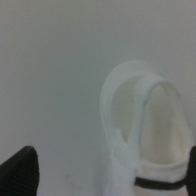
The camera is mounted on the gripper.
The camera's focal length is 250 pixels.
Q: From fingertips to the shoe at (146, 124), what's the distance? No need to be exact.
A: Approximately 3 in.
